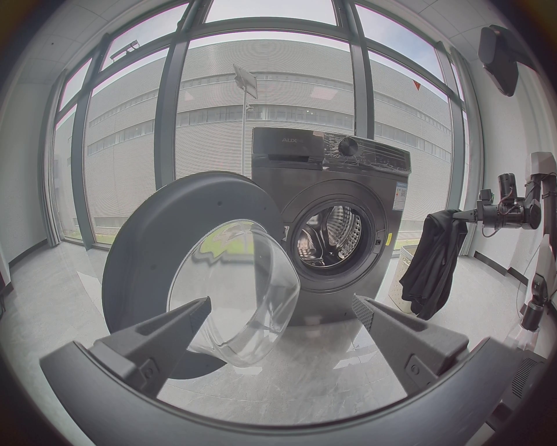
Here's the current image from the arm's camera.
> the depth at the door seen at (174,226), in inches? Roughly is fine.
7 in
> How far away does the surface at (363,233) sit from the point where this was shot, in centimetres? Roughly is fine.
55 cm
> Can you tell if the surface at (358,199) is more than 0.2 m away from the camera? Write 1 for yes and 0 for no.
1
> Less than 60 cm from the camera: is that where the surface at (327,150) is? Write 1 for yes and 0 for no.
1
